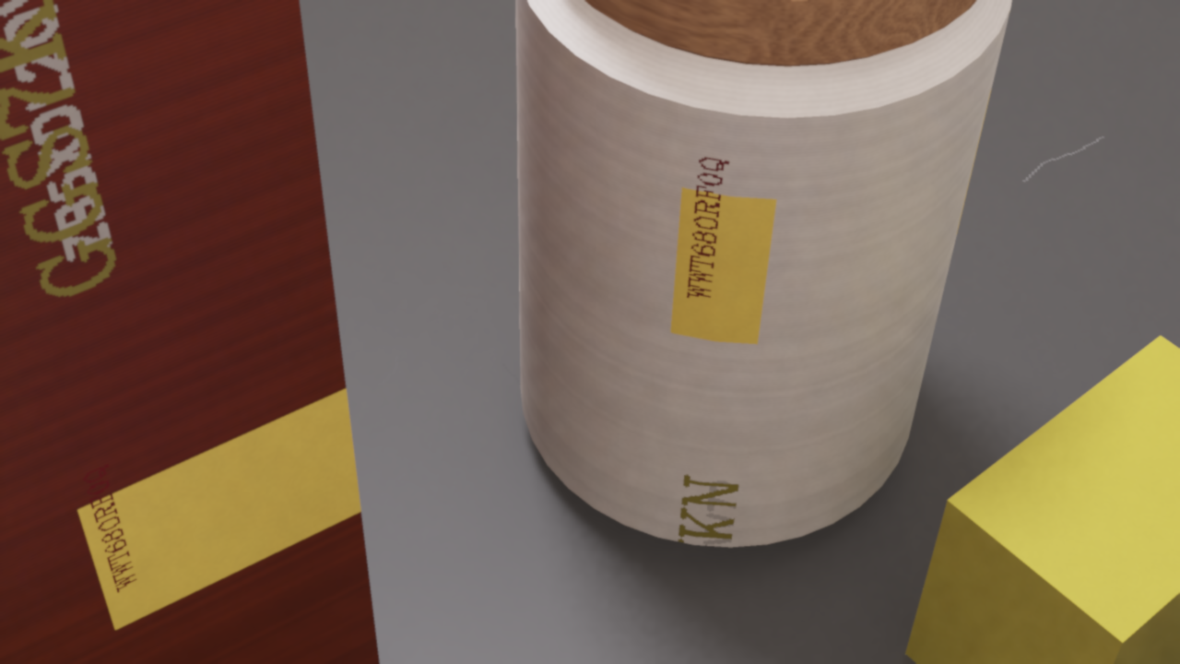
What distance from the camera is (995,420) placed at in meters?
0.36

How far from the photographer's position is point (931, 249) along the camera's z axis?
11.50 inches

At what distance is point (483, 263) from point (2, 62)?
20.3 cm

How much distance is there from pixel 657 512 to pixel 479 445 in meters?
0.04

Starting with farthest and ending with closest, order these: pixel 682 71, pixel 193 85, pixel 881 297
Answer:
1. pixel 881 297
2. pixel 682 71
3. pixel 193 85

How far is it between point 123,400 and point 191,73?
0.161ft

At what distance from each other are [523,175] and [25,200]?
115 mm

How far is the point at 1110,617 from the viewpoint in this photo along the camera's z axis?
0.27m

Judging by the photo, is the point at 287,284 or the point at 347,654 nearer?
the point at 287,284

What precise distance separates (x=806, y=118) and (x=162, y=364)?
0.10 meters

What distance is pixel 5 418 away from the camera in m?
0.22

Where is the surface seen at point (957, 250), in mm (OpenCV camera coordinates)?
(80, -18, 392)

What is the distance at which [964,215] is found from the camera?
1.310ft

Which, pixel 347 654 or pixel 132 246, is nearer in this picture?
pixel 132 246

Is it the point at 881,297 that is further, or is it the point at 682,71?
the point at 881,297

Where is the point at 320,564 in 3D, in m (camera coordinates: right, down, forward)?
(-0.041, 0.036, 0.278)

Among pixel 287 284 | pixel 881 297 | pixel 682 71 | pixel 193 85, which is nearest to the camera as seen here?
pixel 193 85

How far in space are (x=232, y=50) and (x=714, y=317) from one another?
106 mm

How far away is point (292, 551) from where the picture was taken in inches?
10.68

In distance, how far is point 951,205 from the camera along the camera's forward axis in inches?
11.41

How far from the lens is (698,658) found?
0.32m

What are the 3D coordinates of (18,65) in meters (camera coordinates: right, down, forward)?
(-0.060, -0.028, 0.188)

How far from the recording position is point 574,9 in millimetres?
264
